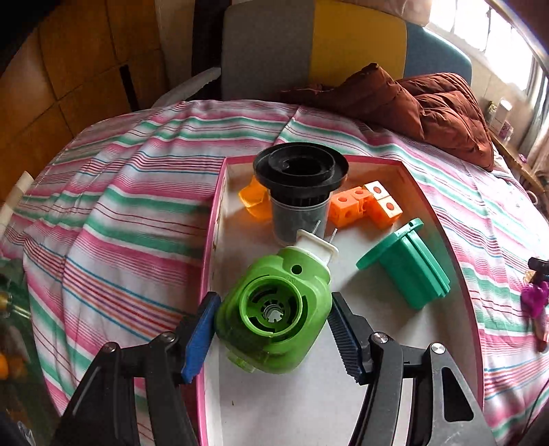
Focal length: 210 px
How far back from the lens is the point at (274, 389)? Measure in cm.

Around 10.7 cm.

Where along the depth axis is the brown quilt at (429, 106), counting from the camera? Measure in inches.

Around 11.9 in.

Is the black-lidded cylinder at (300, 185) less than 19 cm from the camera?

Yes.

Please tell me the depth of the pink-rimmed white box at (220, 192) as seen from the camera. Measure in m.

Around 0.164 m.

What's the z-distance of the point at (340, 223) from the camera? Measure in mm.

Around 165 mm.

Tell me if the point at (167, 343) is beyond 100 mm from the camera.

No.

